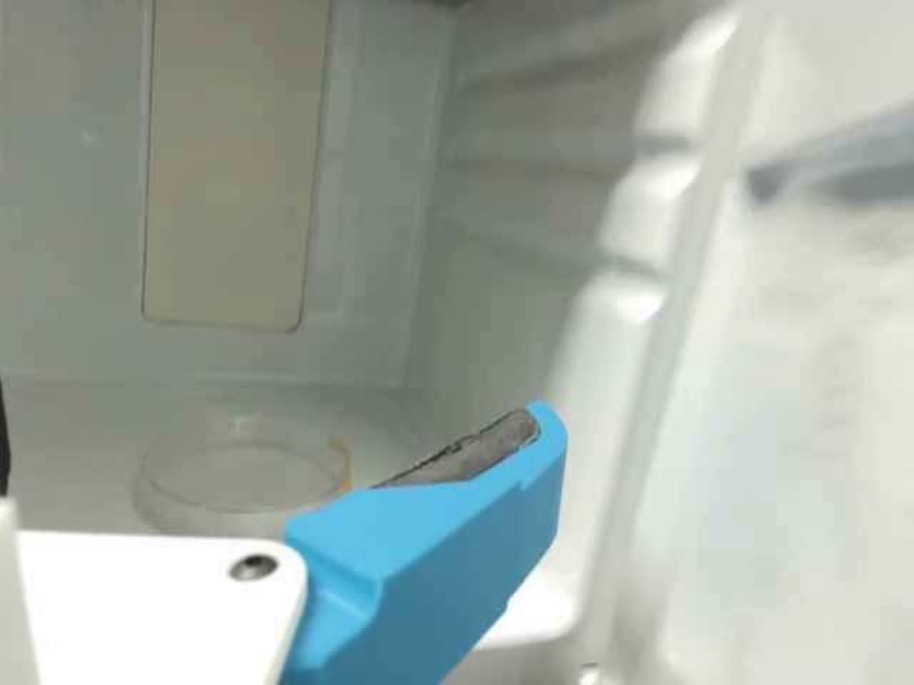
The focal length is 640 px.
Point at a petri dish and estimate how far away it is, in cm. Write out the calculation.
Position in the image: (226, 474)
Edge pixels: (141, 469), (349, 481)
Span in the image = sqrt((349 - 141)^2 + (481 - 469)^2) = 208 px
Physical span: about 10.6 cm
Depth = focal length * physical span / span in the image = 640 * 10.6 / 208 = 32.6 cm
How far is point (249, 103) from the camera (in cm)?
40.2
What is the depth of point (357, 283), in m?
0.455
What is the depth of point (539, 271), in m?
0.317
